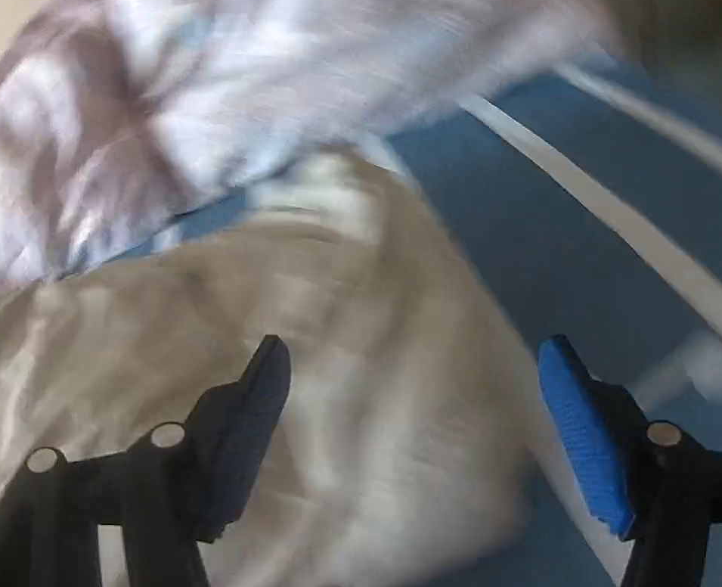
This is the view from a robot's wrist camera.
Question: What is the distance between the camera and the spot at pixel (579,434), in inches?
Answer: roughly 3.4 in

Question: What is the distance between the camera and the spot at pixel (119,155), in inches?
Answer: roughly 18.8 in

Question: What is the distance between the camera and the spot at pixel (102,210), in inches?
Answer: roughly 18.9 in

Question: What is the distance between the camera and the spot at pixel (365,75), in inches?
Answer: roughly 17.1 in

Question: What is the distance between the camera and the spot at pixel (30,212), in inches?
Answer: roughly 18.3 in

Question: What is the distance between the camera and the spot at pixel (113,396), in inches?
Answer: roughly 7.9 in

